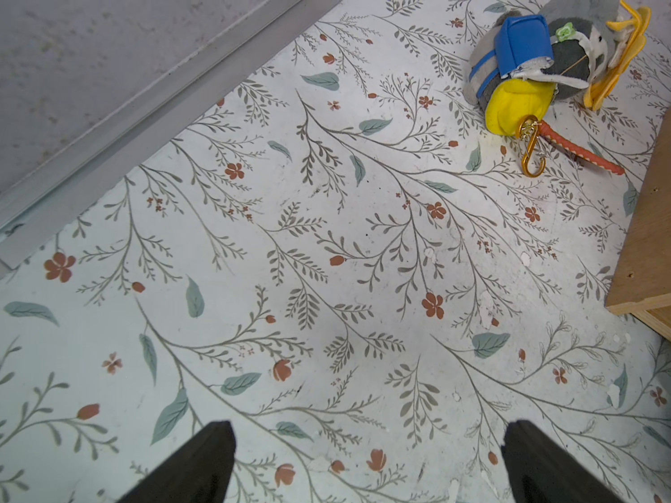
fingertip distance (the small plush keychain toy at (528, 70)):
0.27 m.
